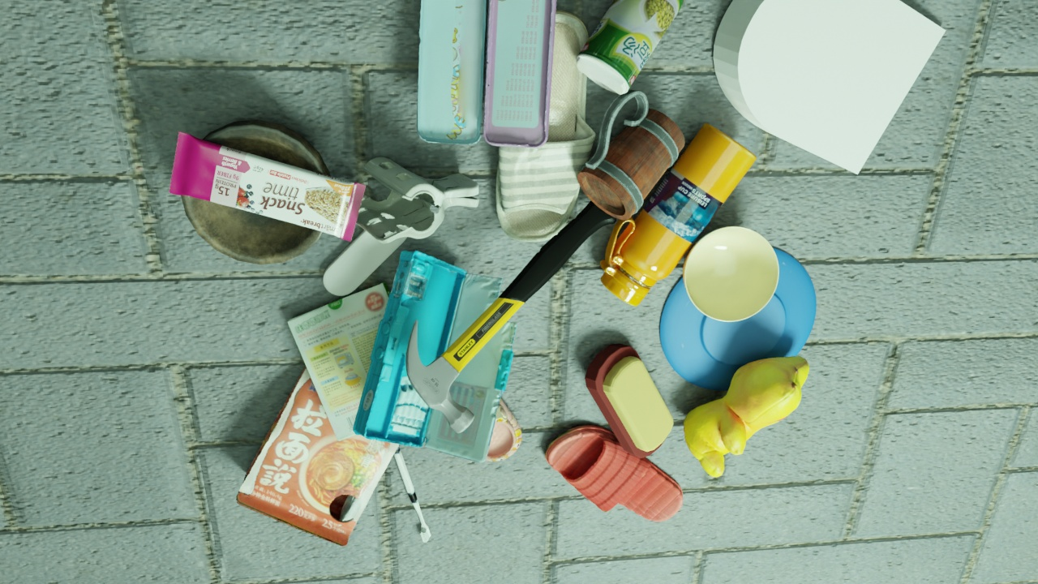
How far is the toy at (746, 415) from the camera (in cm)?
103.1
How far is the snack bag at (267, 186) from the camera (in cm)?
80.5
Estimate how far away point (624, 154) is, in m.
0.820
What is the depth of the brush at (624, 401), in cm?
102.6
